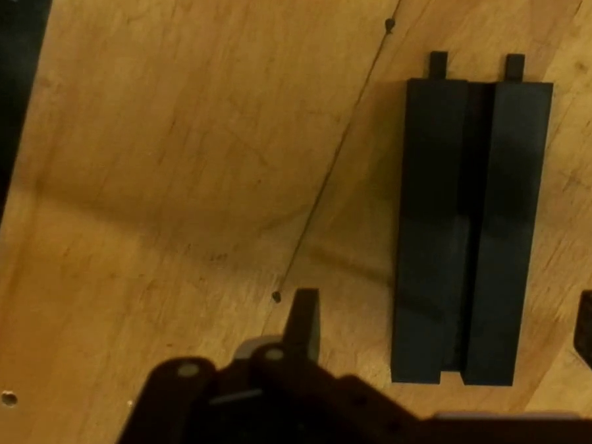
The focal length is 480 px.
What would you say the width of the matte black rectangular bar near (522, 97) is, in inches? About 1.0 inches
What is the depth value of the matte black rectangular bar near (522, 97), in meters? About 0.219 meters
